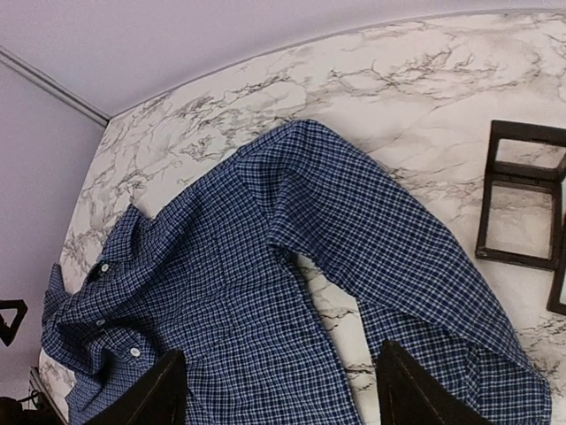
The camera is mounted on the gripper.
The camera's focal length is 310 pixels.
Query: Where along the depth axis is point (x=282, y=287), counting from the camera, in centimetres? A rough figure will do.
Result: 27cm
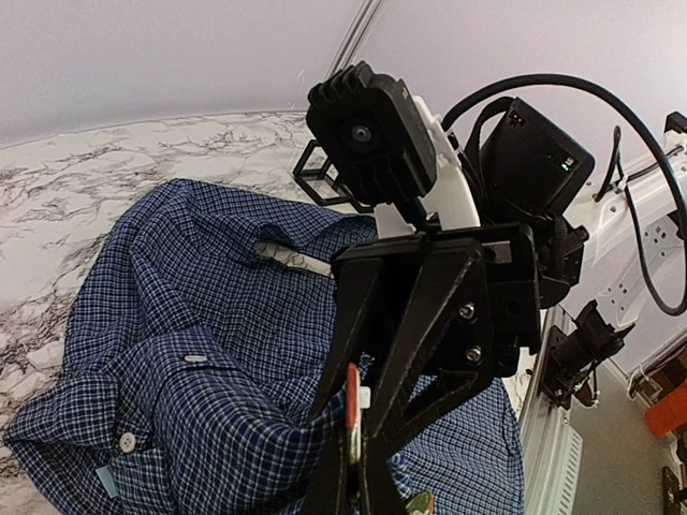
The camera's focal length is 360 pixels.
Query: Where along the depth axis is point (x=123, y=251), counting from the camera, in centimetres? A rough figure will do.
Result: 30cm
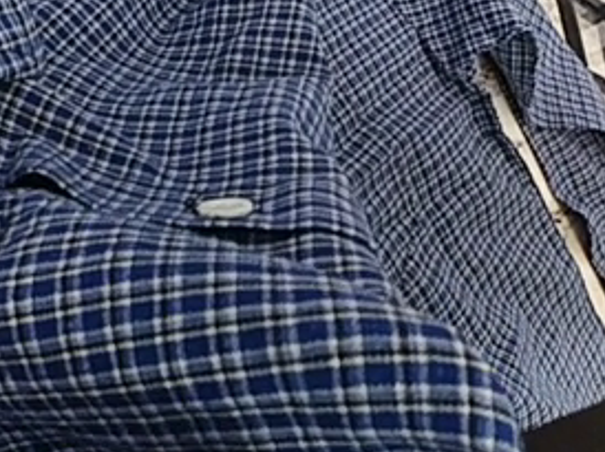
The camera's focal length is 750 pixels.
Query: Where along the depth axis is point (x=283, y=272), counting from the camera, in centimetres? A rough figure will do.
Result: 12cm
